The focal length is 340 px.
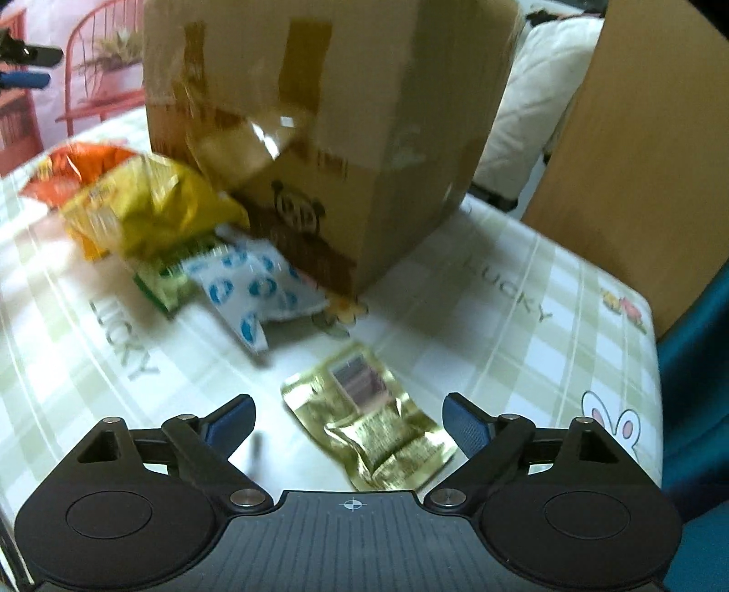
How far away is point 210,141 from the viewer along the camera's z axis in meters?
0.223

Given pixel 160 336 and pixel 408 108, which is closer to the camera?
pixel 408 108

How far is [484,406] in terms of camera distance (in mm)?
201

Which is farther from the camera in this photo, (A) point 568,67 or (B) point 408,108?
(A) point 568,67

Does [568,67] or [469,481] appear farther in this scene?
[568,67]

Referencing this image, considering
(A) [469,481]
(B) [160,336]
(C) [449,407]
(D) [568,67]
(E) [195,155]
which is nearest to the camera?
(A) [469,481]

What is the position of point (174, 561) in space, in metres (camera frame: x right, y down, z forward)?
(-0.027, 0.037, 0.037)

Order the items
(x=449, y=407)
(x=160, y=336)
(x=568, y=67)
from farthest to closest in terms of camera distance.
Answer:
1. (x=568, y=67)
2. (x=160, y=336)
3. (x=449, y=407)

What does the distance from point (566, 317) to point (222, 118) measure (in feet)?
1.083

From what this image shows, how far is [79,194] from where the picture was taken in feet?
0.606

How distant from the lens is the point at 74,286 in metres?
0.210

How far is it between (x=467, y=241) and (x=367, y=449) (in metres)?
0.231

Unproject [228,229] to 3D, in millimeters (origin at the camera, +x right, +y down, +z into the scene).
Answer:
(-105, -76, 269)

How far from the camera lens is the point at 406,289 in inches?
10.13

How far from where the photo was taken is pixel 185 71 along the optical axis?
7.46 inches

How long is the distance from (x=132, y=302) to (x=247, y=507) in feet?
0.704

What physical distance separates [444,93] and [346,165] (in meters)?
0.072

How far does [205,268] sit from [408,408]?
153 mm

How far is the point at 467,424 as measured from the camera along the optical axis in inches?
4.18

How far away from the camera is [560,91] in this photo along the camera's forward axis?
18.01 inches

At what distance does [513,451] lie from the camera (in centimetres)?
7.2

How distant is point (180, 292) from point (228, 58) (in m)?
0.161

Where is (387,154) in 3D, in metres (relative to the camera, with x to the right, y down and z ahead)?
(0.018, -0.082, 0.155)
